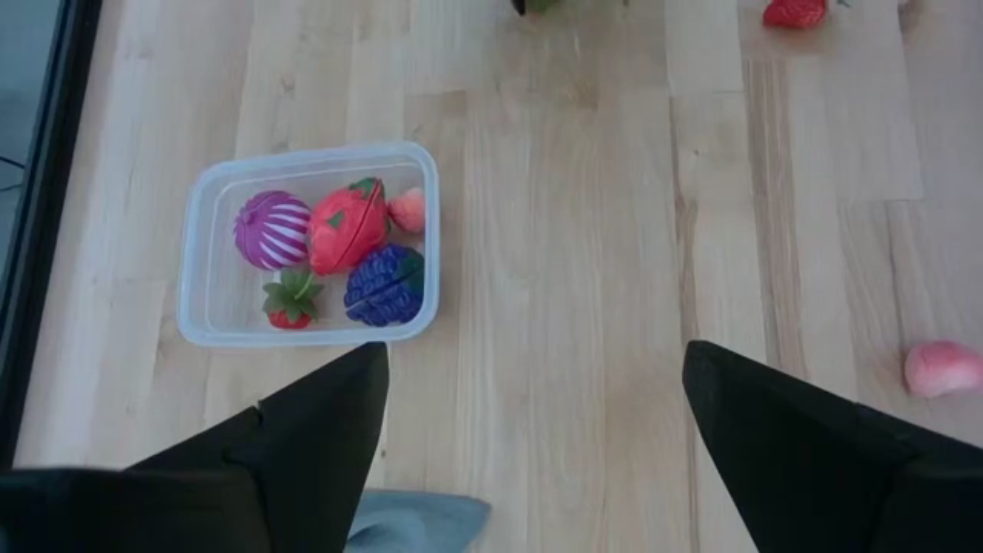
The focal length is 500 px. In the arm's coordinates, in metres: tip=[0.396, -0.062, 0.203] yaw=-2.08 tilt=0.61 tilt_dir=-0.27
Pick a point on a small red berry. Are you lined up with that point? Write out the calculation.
Small red berry: at (289, 300)
Spot straight below the gripper: (569, 390)
Error right in the image ≈ -0.177 m
Error up in the image ≈ 0.058 m
Image right, in the arm's axes = (cos(yaw), sin(yaw)) = (cos(-2.08), sin(-2.08)) = (-0.487, -0.873)
Image up, in the arm's axes = (-sin(yaw), cos(yaw)) = (0.873, -0.487)
Move = error right × image right + error up × image up = -0.177 × (-0.487, -0.873) + 0.058 × (0.873, -0.487) = (0.137, 0.126) m
Target = tip + move = (0.396, -0.062) + (0.137, 0.126) = (0.533, 0.064) m
Length of the move = √(0.137² + 0.126²) = 0.186 m
Lined up (within 0.02 m)? 0.186 ≥ 0.02, so no
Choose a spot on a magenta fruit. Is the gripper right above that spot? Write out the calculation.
Magenta fruit: at (271, 231)
Spot straight below the gripper: (569, 390)
Error right in the image ≈ -0.188 m
Error up in the image ≈ 0.102 m
Image right, in the arm's axes = (cos(yaw), sin(yaw)) = (cos(-2.08), sin(-2.08)) = (-0.487, -0.873)
Image up, in the arm's axes = (-sin(yaw), cos(yaw)) = (0.873, -0.487)
Move = error right × image right + error up × image up = -0.188 × (-0.487, -0.873) + 0.102 × (0.873, -0.487) = (0.181, 0.114) m
Target = tip + move = (0.396, -0.062) + (0.181, 0.114) = (0.577, 0.052) m
Length of the move = √(0.181² + 0.114²) = 0.214 m
Lined up (within 0.02 m)? 0.214 ≥ 0.02, so no
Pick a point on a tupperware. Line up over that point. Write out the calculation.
Tupperware: at (215, 200)
Spot straight below the gripper: (569, 390)
Error right in the image ≈ -0.230 m
Error up in the image ≈ 0.126 m
Image right, in the arm's axes = (cos(yaw), sin(yaw)) = (cos(-2.08), sin(-2.08)) = (-0.487, -0.873)
Image up, in the arm's axes = (-sin(yaw), cos(yaw)) = (0.873, -0.487)
Move = error right × image right + error up × image up = -0.230 × (-0.487, -0.873) + 0.126 × (0.873, -0.487) = (0.222, 0.139) m
Target = tip + move = (0.396, -0.062) + (0.222, 0.139) = (0.618, 0.077) m
Length of the move = √(0.222² + 0.139²) = 0.262 m
Lined up to begin with (within 0.02 m)? 0.262 ≥ 0.02, so no
